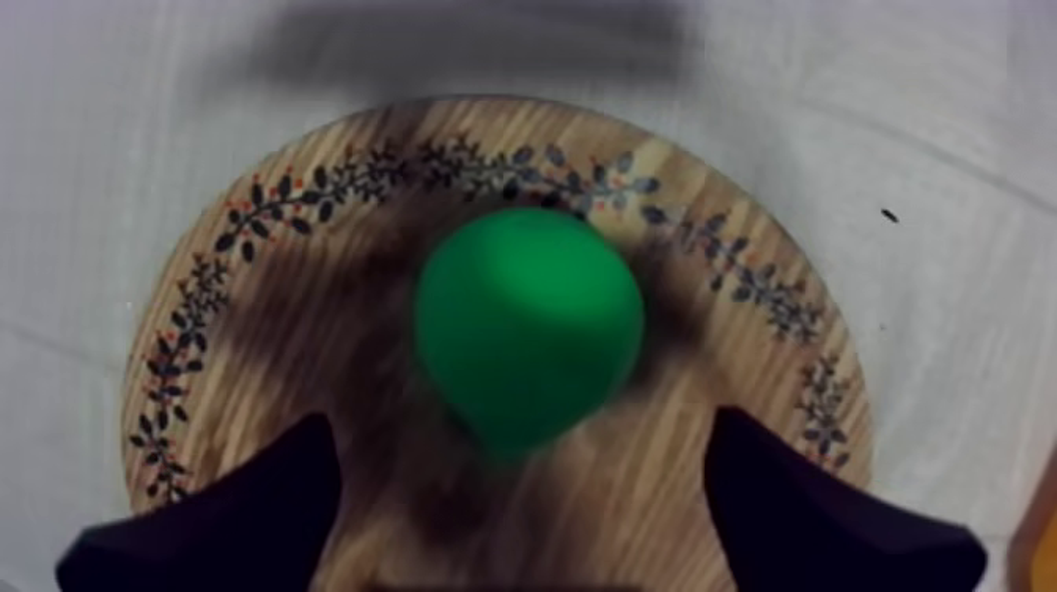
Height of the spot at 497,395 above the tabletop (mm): 56
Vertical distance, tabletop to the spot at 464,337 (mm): 56
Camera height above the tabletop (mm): 207
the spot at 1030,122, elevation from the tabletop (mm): 0
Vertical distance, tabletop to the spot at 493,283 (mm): 57
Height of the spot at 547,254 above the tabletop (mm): 54
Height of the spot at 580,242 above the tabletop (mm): 50
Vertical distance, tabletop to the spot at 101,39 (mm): 0
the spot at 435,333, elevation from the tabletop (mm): 51
